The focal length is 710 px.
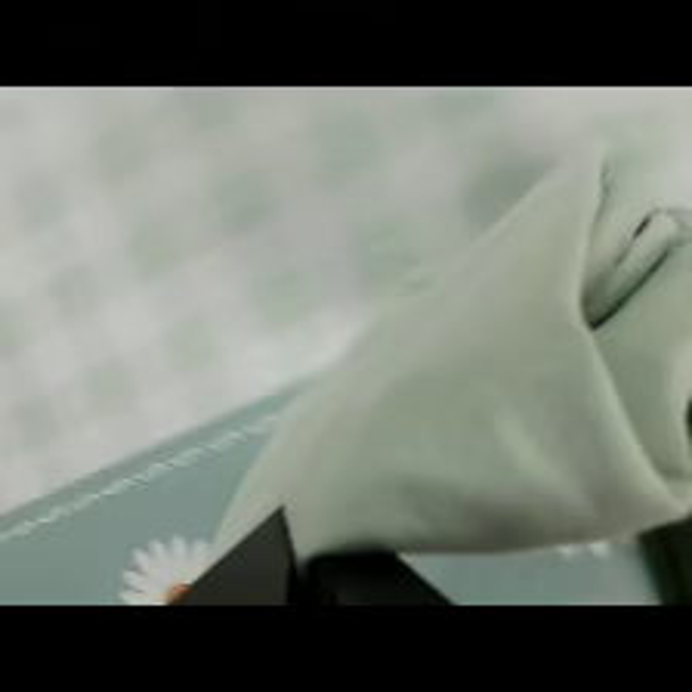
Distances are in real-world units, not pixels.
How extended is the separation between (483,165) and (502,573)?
0.937 ft

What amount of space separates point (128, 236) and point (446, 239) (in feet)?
0.82

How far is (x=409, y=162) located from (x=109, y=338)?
275 mm

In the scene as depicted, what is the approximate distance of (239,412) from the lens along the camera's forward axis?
0.56 metres

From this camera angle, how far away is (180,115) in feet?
1.75

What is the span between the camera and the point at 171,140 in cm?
53.8

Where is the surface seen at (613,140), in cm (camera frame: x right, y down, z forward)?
(19.6, -15.3, 44.7)

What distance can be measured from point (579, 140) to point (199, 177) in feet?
0.88

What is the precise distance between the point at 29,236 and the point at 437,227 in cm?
33.3

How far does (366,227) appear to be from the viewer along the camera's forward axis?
50.3 cm

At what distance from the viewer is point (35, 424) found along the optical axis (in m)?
0.61

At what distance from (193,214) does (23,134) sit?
165 millimetres

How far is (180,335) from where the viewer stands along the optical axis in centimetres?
56.1

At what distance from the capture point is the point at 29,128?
1.886 feet

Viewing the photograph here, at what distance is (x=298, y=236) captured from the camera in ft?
1.70

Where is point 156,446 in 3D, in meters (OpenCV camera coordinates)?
(-0.119, 0.051, 0.583)

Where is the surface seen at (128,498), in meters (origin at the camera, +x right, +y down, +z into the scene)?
(-0.145, 0.097, 0.597)

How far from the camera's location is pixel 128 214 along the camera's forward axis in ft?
1.83
